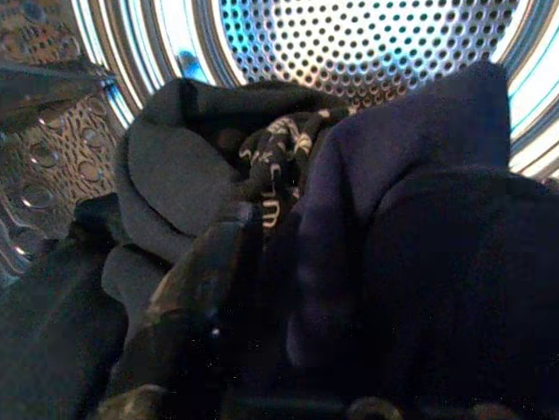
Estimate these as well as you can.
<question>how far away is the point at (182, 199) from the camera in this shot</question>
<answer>12.0 centimetres</answer>
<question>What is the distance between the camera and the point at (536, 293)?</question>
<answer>7.4 centimetres</answer>
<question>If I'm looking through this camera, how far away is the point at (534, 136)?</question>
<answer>38.0 centimetres</answer>
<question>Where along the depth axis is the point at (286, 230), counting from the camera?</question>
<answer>10.8 centimetres</answer>
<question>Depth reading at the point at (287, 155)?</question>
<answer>12.7 centimetres</answer>
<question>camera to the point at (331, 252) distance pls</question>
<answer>9.9 centimetres</answer>
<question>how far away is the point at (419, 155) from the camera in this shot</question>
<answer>10.3 centimetres</answer>
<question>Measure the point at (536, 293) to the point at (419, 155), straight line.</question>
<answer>4.5 centimetres</answer>
